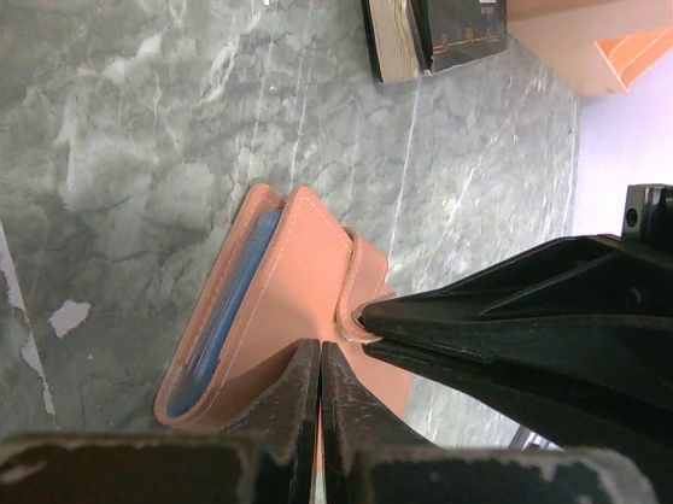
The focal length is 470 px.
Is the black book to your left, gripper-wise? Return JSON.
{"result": false}
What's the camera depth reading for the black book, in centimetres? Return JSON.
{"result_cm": 17.1}
